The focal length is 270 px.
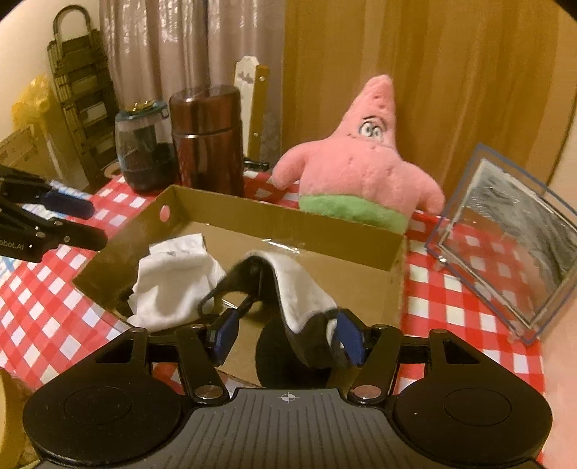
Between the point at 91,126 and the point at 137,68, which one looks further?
the point at 91,126

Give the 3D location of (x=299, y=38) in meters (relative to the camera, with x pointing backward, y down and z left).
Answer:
(-0.326, -0.329, -0.018)

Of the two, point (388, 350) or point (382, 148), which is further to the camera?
point (382, 148)

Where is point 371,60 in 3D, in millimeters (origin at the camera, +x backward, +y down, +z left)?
(-312, -280, -124)

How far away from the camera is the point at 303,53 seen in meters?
0.342

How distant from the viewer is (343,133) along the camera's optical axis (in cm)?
33.1

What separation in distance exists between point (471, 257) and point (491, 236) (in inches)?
1.65

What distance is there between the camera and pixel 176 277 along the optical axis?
26.9 centimetres

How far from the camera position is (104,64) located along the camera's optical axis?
134.1 centimetres

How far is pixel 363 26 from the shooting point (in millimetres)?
280

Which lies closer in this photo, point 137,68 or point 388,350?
point 388,350

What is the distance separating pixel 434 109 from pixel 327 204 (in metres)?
0.234

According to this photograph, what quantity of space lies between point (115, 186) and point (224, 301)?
0.400 m

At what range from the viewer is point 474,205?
0.946 ft

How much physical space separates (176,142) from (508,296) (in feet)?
1.697

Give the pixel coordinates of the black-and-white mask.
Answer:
[288,284]

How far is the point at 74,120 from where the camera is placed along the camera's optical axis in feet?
4.283

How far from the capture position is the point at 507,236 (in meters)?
0.255
